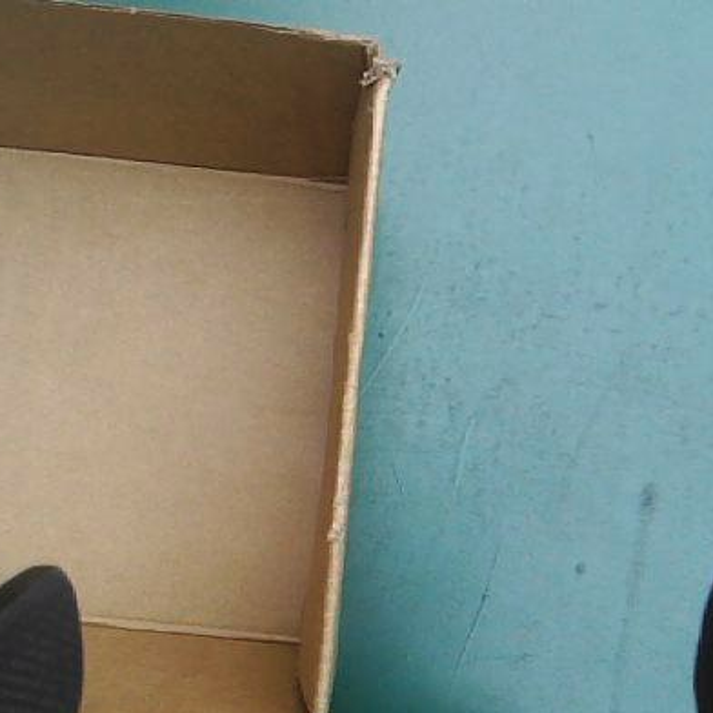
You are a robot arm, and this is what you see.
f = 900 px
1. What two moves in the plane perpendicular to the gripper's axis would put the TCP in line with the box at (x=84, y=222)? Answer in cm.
Left 11.6 cm, up 1.1 cm.
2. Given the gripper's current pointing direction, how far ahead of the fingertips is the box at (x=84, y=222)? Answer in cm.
About 24.8 cm.
